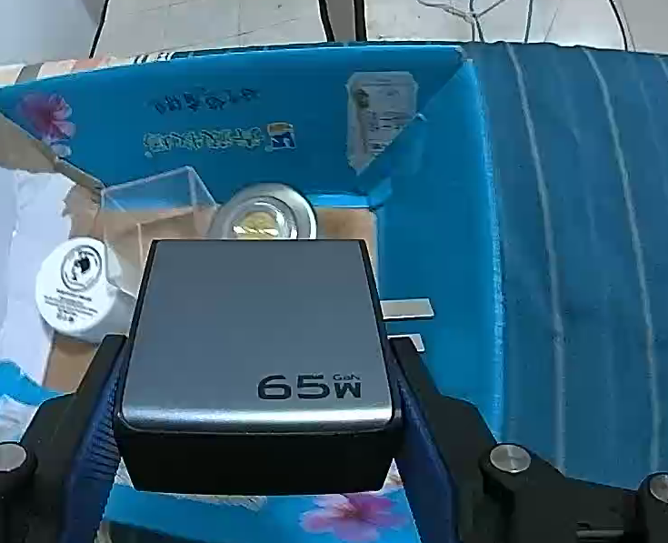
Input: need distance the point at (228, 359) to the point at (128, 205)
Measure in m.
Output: 0.314 m
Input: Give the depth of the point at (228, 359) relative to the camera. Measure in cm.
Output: 10.7 cm
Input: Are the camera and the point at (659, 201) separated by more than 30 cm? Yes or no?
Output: yes
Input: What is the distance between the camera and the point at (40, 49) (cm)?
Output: 99.2 cm
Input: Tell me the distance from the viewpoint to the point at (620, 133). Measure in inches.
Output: 14.8 in
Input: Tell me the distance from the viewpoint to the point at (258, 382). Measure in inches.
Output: 4.1 in
